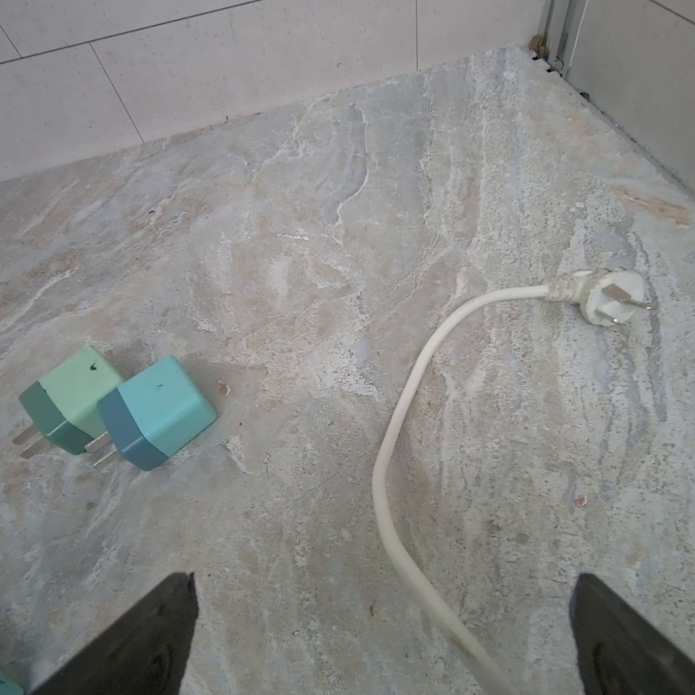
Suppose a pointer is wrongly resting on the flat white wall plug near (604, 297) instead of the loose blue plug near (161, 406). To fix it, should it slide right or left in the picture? left
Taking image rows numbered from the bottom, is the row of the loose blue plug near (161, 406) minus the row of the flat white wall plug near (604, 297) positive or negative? negative
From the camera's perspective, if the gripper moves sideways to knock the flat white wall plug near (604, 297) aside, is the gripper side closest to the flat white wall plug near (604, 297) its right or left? right
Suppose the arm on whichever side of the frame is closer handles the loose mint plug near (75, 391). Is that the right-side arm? no
